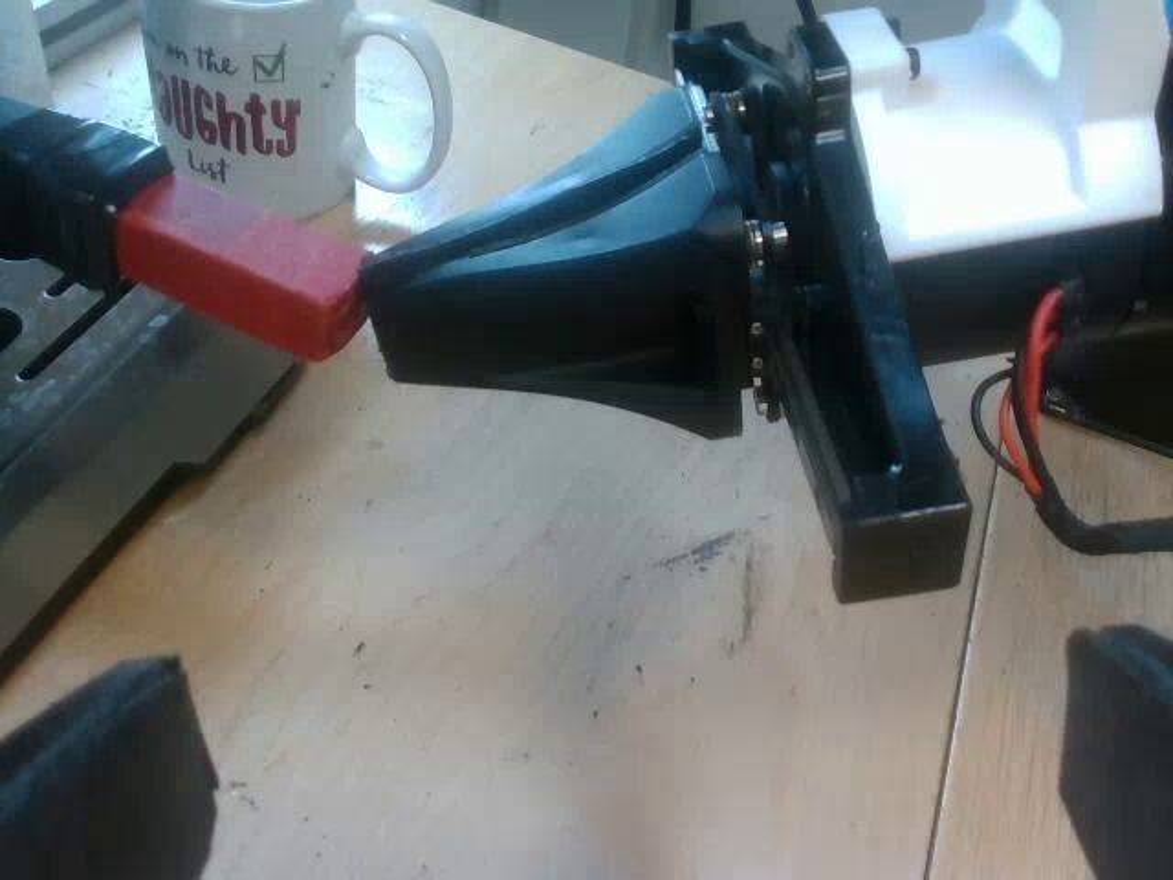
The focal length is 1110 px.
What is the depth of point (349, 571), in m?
0.352
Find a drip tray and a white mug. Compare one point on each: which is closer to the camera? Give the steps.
Drip tray: at (129, 389), depth: about 32.0 cm
White mug: at (250, 74), depth: about 41.7 cm
Depths: 32.0 < 41.7
Closer: drip tray
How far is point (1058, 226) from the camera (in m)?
0.194
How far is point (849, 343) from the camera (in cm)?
18.1
